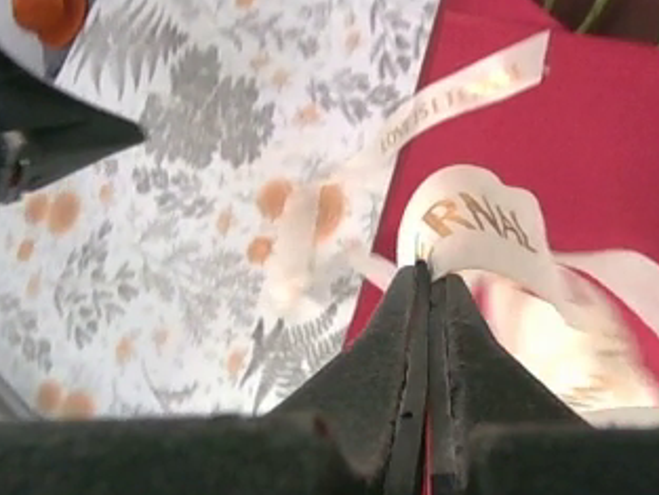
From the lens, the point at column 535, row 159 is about 0.448 meters away.
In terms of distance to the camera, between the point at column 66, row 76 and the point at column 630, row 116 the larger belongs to the point at column 66, row 76.
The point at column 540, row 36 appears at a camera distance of 0.450 meters.
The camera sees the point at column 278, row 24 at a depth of 0.659 meters.
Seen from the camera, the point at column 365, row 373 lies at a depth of 0.096 meters.
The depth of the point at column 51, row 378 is 0.726 meters.
